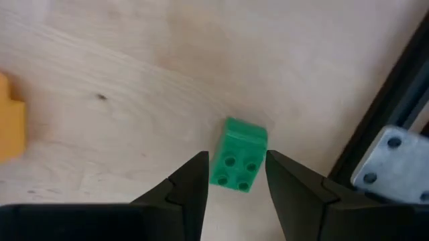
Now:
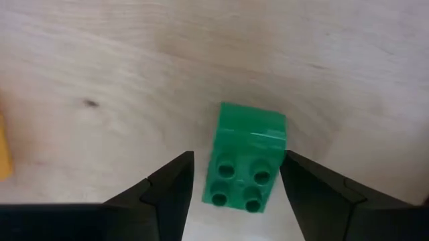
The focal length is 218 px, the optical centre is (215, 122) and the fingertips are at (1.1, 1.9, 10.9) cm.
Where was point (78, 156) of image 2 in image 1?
[86, 137]
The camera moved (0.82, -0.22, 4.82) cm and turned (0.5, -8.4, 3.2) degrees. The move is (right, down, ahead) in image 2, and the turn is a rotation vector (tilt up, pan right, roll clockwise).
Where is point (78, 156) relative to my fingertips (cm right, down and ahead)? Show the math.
Match in image 1: (86, 137)
Lens distortion: small
Without the rotation = (86, 137) rotated by (-0.5, 8.4, -3.2) degrees = (127, 144)
Disparity in x = 127 − 78 = 49 px
Pixels from centre = 127 − 215 = -88 px
Depth = (focal length × move right − pixels from centre × move ahead) / disparity = (218 × 0.82 − (-88) × 4.82) / 49 = (178.76 − (-424.16)) / 49 = 602.92 / 49 = 12.3 cm
Right of the camera = (x − centre x) × depth / focal length = (78 − 215) × 12.3 / 218 = -7.7 cm
Down from the camera = (y − centre y) × depth / focal length = (156 − 122) × 12.3 / 218 = 1.9 cm
From the fingertips = (right, down, depth) − fingertips = (-7.7, 1.9, 12.3) − (1.1, 1.9, 10.9) = (-8.8, 0.0, 1.4) cm
Is that point where the fingertips would close? no
